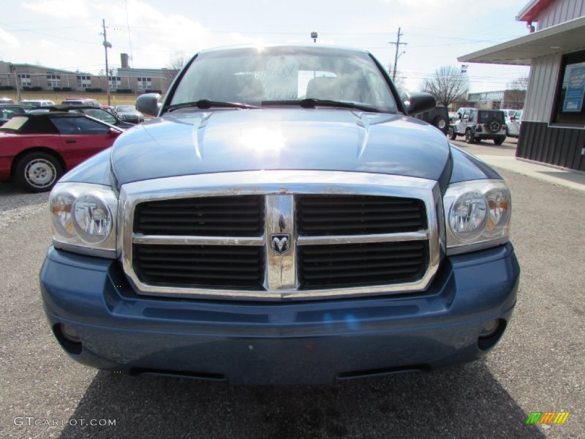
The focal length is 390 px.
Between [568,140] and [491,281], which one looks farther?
[568,140]

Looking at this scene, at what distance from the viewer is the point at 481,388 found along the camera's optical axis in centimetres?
208

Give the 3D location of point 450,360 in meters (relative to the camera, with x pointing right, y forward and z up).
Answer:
(0.63, 1.58, -0.57)

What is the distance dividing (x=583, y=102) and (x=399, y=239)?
1189 centimetres

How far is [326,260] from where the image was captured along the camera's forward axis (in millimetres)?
1522

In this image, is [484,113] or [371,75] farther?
[484,113]

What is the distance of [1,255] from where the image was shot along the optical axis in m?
4.06

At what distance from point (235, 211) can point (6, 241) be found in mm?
4389

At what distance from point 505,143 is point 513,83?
54560 millimetres

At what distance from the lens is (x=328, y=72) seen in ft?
9.25

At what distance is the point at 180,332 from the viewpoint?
1426 mm

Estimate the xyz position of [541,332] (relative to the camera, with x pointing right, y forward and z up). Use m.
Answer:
(1.67, 2.65, -0.76)

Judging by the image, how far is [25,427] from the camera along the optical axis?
1806 mm

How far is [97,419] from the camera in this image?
73.0 inches

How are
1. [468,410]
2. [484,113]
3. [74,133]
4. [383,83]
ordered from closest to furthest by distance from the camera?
[468,410], [383,83], [74,133], [484,113]

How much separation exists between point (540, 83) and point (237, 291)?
13830 mm

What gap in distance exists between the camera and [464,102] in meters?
62.7

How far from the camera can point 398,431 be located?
179 cm

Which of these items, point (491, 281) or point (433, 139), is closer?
point (491, 281)

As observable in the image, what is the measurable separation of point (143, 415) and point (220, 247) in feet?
3.24

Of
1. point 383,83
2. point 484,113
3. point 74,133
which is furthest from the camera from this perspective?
point 484,113

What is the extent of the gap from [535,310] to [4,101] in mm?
34271

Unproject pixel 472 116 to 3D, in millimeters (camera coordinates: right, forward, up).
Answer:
(9955, 21812, 5682)
